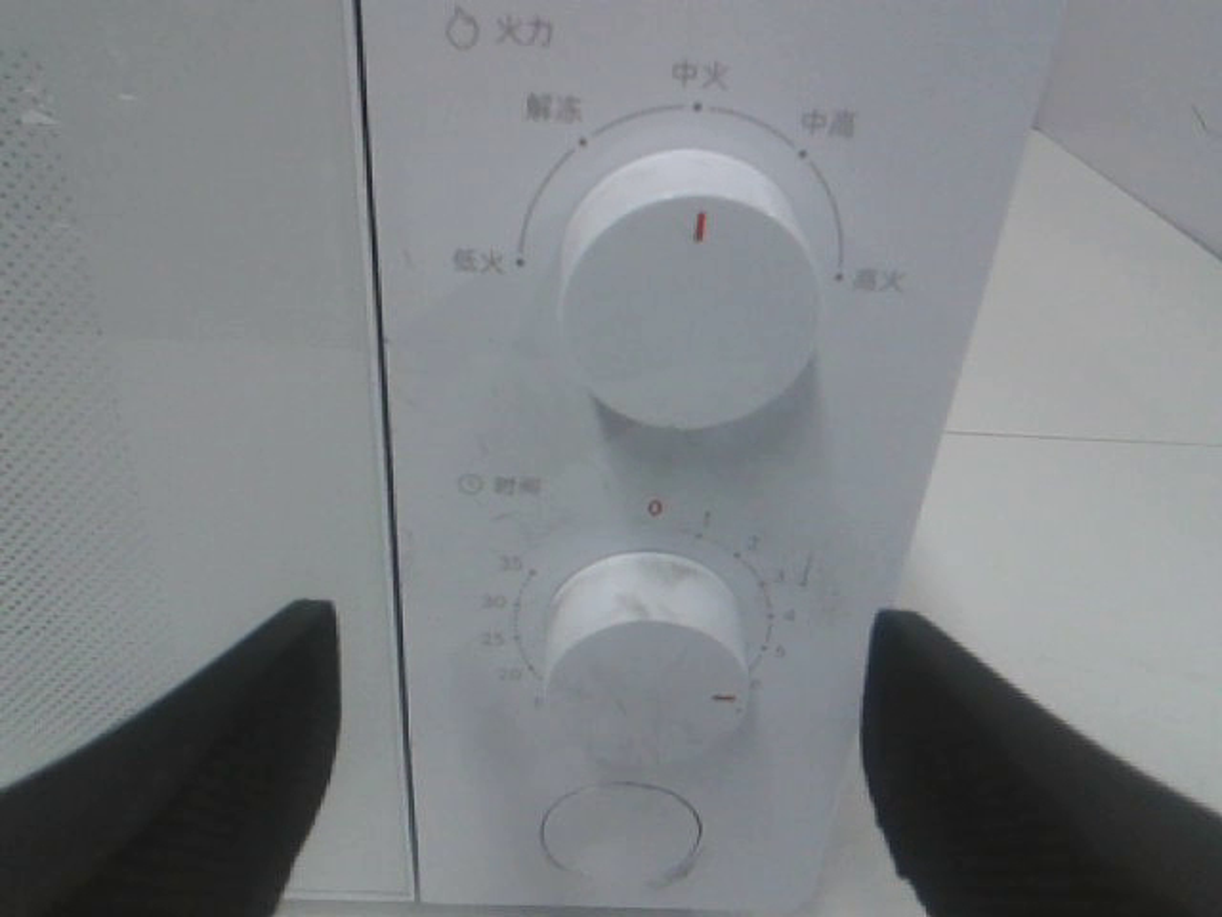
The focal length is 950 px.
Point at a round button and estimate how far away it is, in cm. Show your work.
Position in the image: (623, 837)
Edges: (541, 831), (699, 837)
Size in the image = √((699 - 541)² + (837 - 831)²) = 158 px
True size ≈ 3.5 cm
Distance = focal length · true size / size in the image = 950 · 3.5 / 158 = 21.0 cm
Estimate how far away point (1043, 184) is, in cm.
80.1
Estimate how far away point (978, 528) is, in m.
0.392
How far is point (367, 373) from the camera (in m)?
0.155
